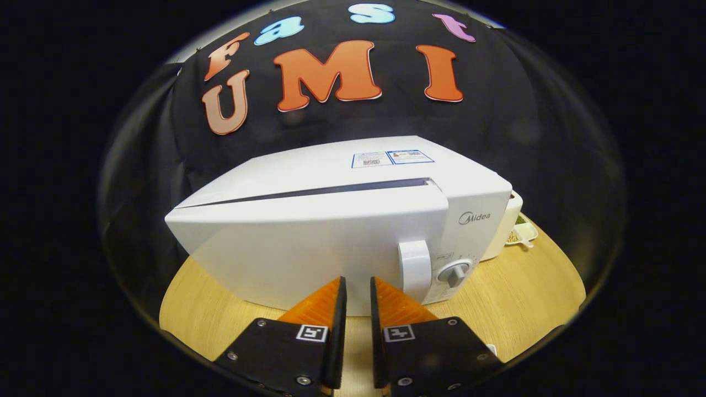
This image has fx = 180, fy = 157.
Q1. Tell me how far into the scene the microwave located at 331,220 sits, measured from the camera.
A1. 114 millimeters

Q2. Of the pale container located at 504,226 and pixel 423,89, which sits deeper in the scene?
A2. Pixel 423,89

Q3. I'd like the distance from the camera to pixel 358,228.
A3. 118 millimeters

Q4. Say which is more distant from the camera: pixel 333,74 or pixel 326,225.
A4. Pixel 333,74

